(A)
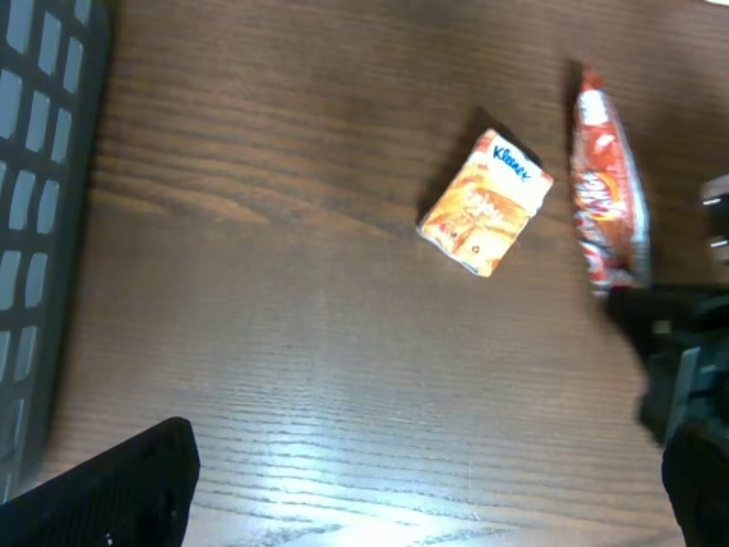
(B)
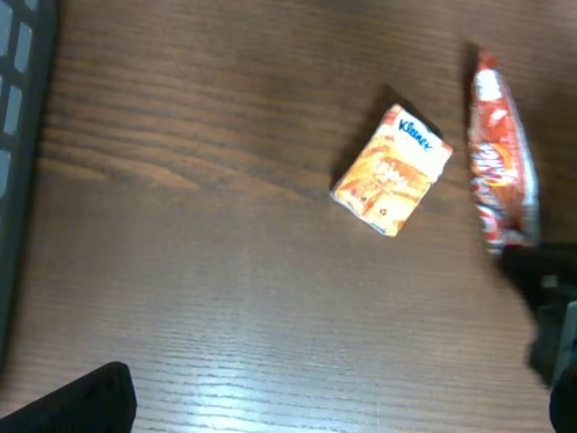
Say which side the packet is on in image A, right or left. right
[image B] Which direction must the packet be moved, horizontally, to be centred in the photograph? left
